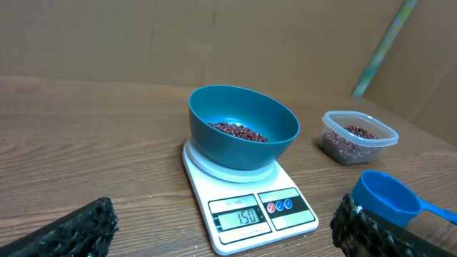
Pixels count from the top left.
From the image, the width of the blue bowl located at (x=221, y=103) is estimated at 13.5 centimetres.
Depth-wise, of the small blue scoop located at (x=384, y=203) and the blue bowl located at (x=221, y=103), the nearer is the small blue scoop.
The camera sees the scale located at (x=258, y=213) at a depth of 29.7 centimetres.
